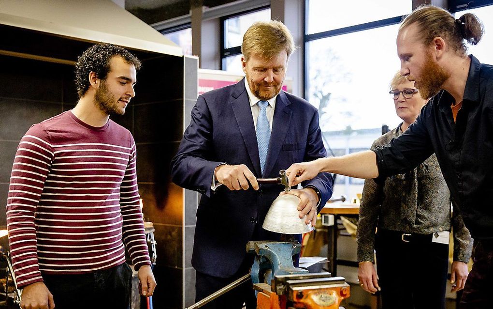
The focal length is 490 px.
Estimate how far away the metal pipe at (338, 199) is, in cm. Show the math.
Opposite edges: (327, 200), (346, 199)
Physical size ≈ 18.5 cm
Size in the image = √((346 − 327)² + (200 − 199)²) = 19 px
Depth = focal length × physical size / size in the image = 490 × 18.5 / 19 = 477.1 cm
